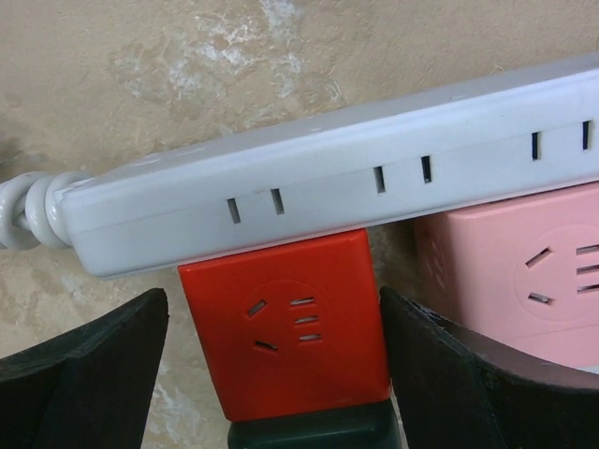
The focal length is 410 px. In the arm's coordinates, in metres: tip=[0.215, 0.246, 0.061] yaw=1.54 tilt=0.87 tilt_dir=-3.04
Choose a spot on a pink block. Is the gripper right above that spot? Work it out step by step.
Pink block: at (544, 262)
Where the gripper would land: (272, 301)
Offset right in the image ~ 0.084 m
Offset up in the image ~ 0.016 m
Image right, in the arm's axes = (cos(yaw), sin(yaw)) = (cos(1.54), sin(1.54)) = (0.031, 1.000)
Image up, in the arm's axes = (-sin(yaw), cos(yaw)) = (-1.000, 0.031)
Move = offset right * image right + offset up * image up = 0.084 * (0.031, 1.000) + 0.016 * (-1.000, 0.031) = (-0.013, 0.084) m
New position = tip + move = (0.215, 0.246) + (-0.013, 0.084) = (0.202, 0.330) m
Length of the move = sqrt((-0.013)**2 + 0.084**2) = 0.085 m
Lined up (within 0.02 m)? 0.085 >= 0.02, so no
